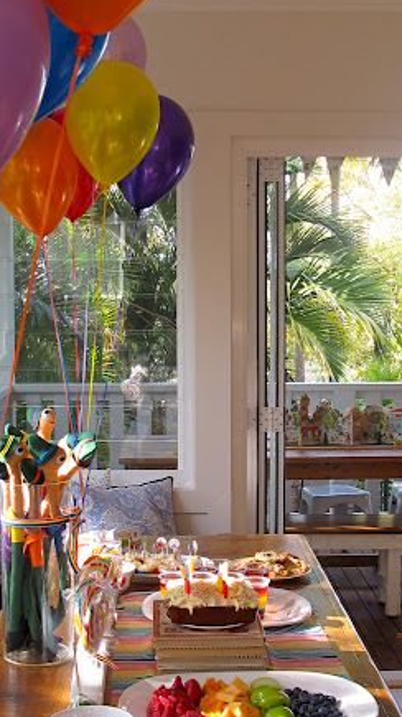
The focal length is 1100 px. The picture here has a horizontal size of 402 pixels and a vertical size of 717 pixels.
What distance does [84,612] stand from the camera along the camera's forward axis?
6.13 ft

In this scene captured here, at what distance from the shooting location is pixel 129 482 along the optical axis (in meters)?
4.24

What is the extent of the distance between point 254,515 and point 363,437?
193 centimetres

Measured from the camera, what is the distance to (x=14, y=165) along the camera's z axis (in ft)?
7.58

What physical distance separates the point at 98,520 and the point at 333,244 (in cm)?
445

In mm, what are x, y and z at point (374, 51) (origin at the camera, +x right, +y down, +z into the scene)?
(651, -1150, 4165)

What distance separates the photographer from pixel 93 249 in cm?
424

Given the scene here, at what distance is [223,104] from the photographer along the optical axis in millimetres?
4124

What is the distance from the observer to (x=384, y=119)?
4175mm

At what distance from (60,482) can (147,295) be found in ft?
7.21

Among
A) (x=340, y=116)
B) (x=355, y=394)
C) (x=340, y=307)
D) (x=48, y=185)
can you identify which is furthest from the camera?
(x=340, y=307)

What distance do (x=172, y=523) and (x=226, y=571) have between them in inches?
54.1

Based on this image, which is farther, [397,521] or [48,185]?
[397,521]

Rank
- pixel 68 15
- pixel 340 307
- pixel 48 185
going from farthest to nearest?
1. pixel 340 307
2. pixel 48 185
3. pixel 68 15

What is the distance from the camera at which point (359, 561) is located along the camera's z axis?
18.1ft

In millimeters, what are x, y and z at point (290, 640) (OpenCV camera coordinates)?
(179, 562, 2207)

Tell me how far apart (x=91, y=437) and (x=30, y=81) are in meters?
1.08

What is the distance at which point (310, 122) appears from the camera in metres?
4.15

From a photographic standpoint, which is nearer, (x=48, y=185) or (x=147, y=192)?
(x=48, y=185)

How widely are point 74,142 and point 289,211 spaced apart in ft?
17.5

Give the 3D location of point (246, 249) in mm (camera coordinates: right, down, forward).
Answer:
(171, -412, 4190)

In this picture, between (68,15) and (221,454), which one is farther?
(221,454)

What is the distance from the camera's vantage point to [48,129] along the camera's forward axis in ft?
7.69
